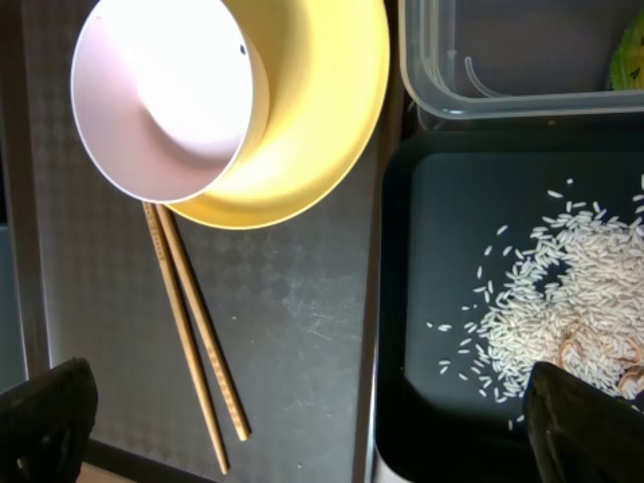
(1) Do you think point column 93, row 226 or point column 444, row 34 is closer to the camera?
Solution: Looks like point column 444, row 34.
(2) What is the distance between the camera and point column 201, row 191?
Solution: Looks like 9.1 inches.
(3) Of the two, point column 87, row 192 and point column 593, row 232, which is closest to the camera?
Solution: Point column 593, row 232 is closest.
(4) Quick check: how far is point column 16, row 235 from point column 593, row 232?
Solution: roughly 15.9 inches
